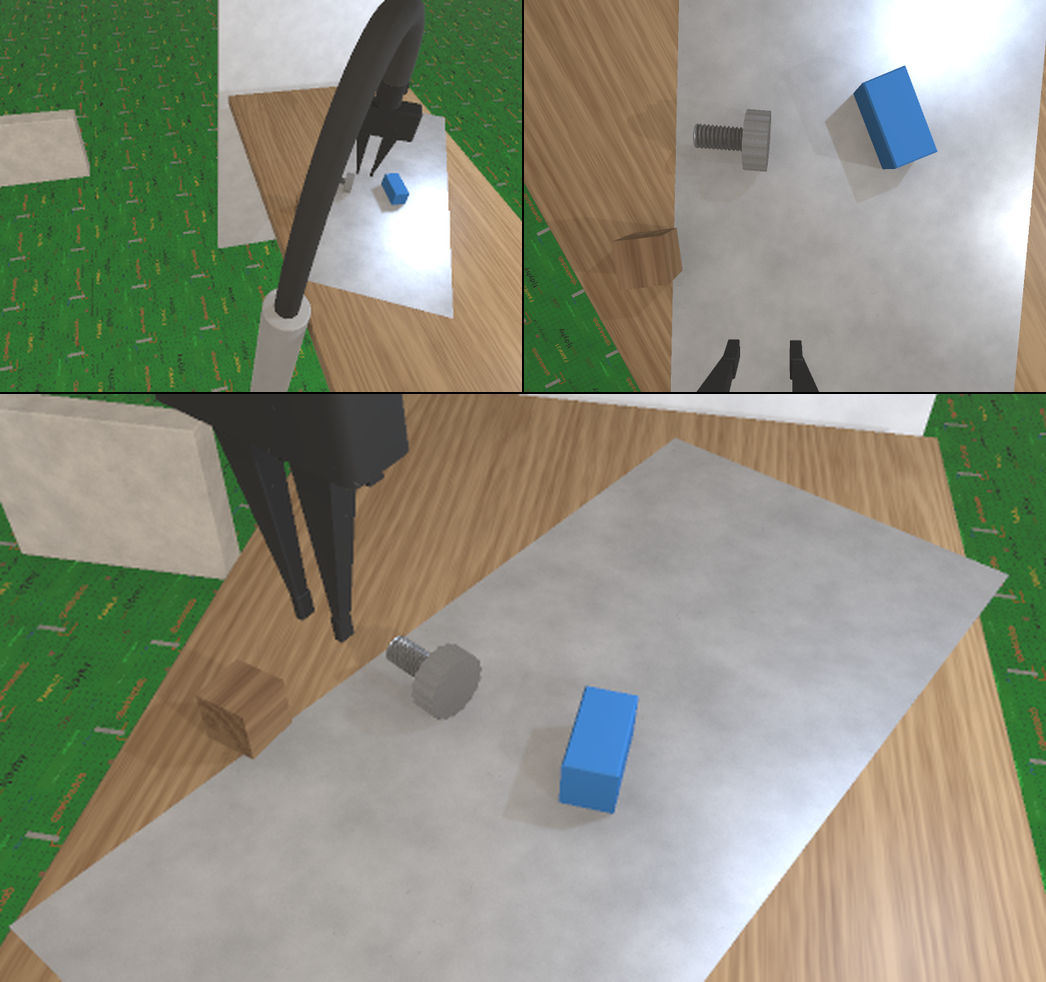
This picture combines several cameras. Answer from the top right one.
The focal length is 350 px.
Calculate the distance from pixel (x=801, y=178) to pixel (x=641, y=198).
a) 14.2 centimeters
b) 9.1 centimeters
a) 14.2 centimeters
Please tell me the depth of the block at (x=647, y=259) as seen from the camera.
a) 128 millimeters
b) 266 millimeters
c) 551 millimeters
b) 266 millimeters
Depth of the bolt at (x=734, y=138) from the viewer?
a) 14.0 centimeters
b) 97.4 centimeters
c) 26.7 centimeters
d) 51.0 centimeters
c) 26.7 centimeters
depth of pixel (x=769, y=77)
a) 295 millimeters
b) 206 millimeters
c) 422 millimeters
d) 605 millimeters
a) 295 millimeters
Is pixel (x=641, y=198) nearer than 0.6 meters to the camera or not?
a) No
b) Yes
b) Yes
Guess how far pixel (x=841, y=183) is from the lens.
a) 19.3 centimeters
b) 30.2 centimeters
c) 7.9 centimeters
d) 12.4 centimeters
b) 30.2 centimeters
